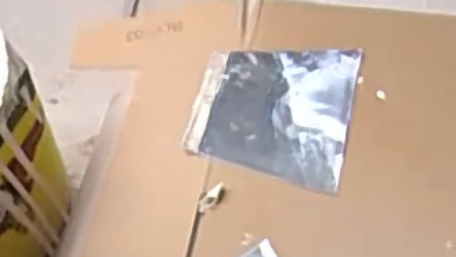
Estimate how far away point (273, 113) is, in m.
0.523
